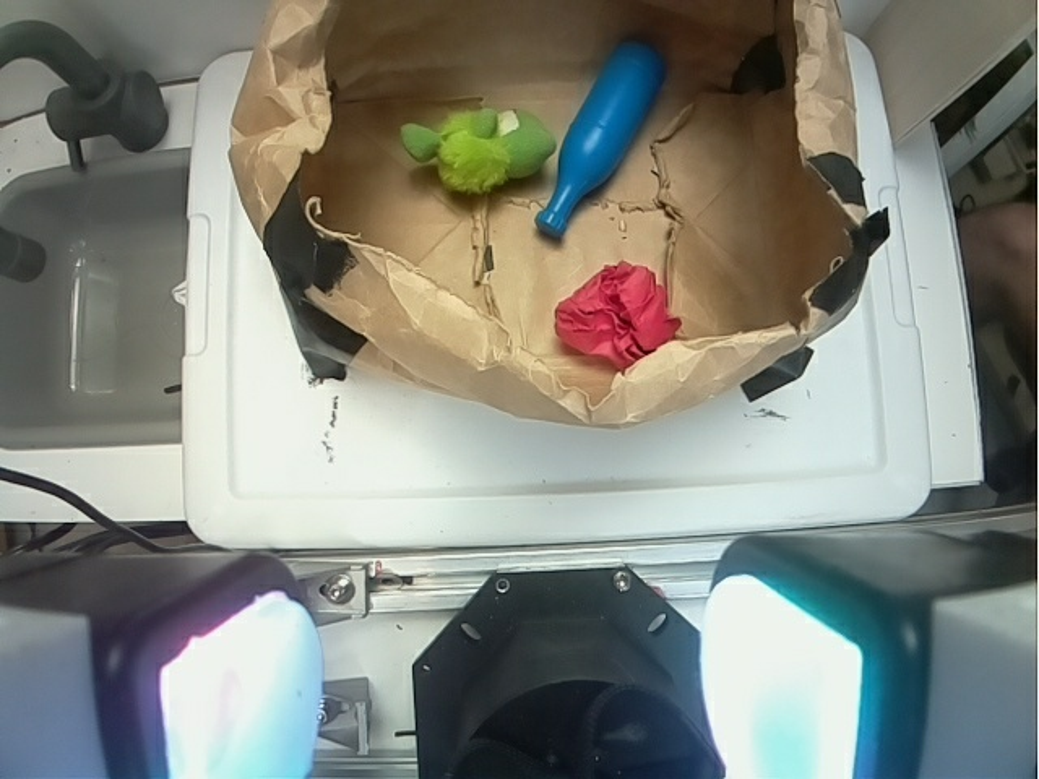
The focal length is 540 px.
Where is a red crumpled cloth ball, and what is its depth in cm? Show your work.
Pixel: (616, 314)
Opposite edges: (576, 353), (661, 284)
Span in the image = √((661 − 576)² + (353 − 284)²) = 109 px
True span ≈ 5.3 cm
Depth = focal length × true span ÷ span in the image = 540 × 5.3 ÷ 109 = 26.3 cm
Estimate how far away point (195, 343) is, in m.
0.300
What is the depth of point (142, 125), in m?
0.308
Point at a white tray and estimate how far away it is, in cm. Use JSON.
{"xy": [536, 471], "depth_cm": 29.2}
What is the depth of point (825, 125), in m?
0.181
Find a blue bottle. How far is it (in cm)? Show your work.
Pixel: (599, 114)
Opposite edges: (545, 235), (650, 47)
Span in the image = √((650 − 545)² + (235 − 47)²) = 215 px
True span ≈ 11.8 cm
Depth = focal length × true span ÷ span in the image = 540 × 11.8 ÷ 215 = 29.6 cm
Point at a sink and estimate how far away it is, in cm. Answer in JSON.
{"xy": [81, 310], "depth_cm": 32.1}
